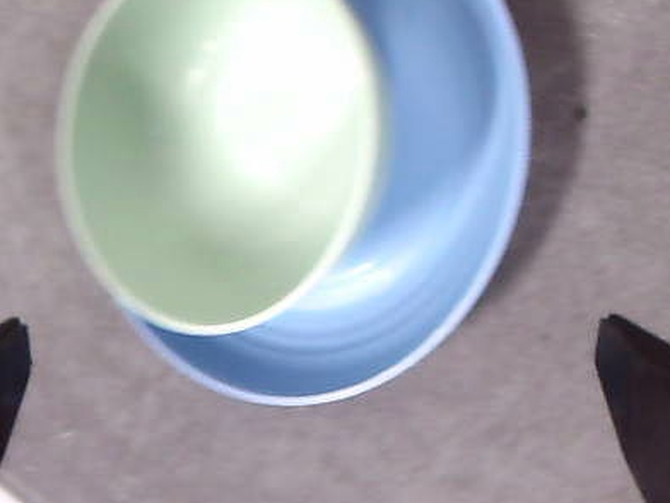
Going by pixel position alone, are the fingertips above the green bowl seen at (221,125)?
No.
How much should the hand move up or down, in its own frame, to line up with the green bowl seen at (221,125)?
4cm down.
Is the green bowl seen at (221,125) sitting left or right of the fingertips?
Left.
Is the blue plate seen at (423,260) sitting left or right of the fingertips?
Right.
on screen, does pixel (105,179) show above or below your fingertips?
Above.
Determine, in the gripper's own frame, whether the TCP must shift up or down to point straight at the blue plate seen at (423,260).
Down.
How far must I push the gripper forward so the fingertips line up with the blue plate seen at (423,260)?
15cm.
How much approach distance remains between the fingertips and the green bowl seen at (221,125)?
21cm.
